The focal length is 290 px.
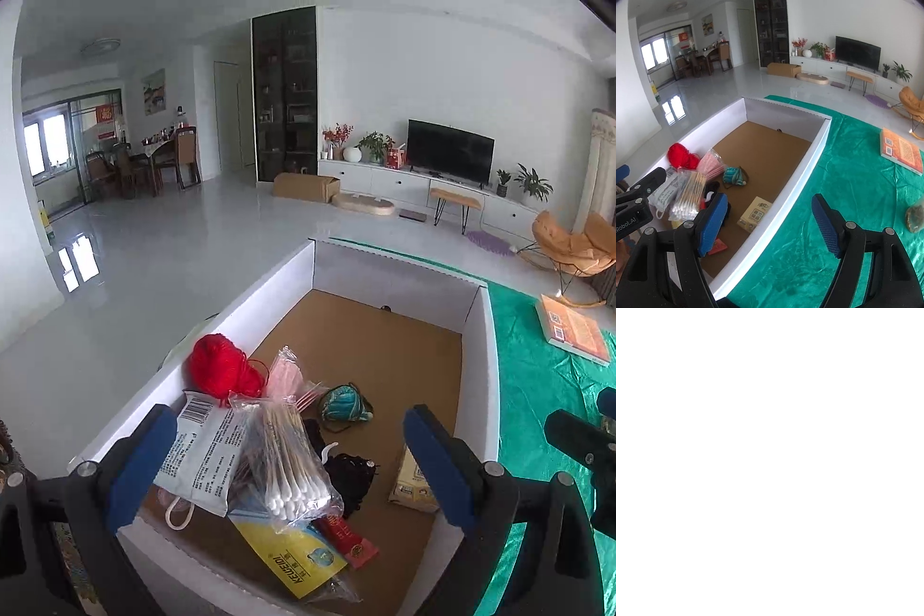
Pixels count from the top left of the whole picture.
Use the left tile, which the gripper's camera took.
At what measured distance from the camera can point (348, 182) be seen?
2801 mm

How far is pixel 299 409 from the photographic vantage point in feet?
1.054

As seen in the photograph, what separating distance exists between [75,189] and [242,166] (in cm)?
283.1

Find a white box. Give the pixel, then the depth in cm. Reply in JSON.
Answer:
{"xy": [480, 361], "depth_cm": 30.5}

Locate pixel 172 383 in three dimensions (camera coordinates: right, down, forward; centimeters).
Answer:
(-13.6, 7.6, 26.7)

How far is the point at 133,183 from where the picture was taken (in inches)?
129.22

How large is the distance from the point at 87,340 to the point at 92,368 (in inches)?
9.30

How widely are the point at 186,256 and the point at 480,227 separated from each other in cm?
260.5

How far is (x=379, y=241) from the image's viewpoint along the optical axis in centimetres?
207.0

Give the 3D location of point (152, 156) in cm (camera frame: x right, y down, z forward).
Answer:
(-199.8, -203.4, 306.1)

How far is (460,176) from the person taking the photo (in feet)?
7.759

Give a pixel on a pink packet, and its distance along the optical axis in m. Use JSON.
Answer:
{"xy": [289, 374], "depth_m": 0.333}

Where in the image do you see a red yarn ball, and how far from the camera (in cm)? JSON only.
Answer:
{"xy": [222, 365], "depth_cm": 26.9}

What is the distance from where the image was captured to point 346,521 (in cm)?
22.8

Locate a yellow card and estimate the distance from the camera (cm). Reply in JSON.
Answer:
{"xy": [289, 555], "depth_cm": 16.2}

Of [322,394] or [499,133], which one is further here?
[499,133]

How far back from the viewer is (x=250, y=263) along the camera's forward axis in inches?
70.91

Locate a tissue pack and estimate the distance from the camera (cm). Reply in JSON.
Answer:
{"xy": [413, 478], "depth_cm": 24.8}

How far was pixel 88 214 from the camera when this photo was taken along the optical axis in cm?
301.7

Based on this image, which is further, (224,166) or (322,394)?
(224,166)

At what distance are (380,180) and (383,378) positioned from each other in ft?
8.896

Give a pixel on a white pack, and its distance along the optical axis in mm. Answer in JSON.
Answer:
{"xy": [199, 449], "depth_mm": 223}

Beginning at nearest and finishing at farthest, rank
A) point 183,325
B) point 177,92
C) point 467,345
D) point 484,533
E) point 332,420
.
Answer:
point 484,533, point 332,420, point 467,345, point 183,325, point 177,92
